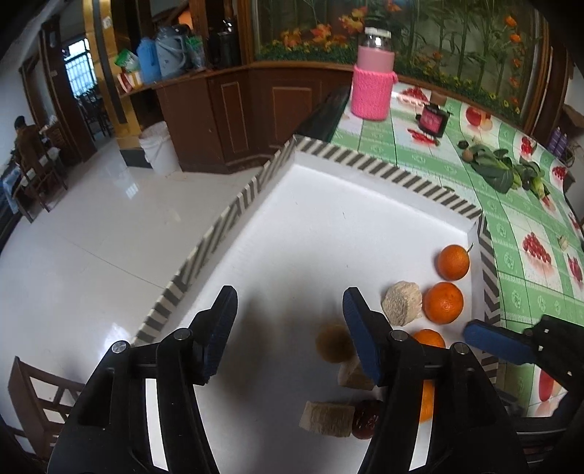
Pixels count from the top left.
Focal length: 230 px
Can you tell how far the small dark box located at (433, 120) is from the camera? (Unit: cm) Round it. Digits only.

33

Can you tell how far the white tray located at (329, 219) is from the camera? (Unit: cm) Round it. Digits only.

20

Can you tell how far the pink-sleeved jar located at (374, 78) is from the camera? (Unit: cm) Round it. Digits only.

30

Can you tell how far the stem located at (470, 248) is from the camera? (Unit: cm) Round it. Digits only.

18

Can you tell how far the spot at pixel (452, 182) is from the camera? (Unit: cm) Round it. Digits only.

26

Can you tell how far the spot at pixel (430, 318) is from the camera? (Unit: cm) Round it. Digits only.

14

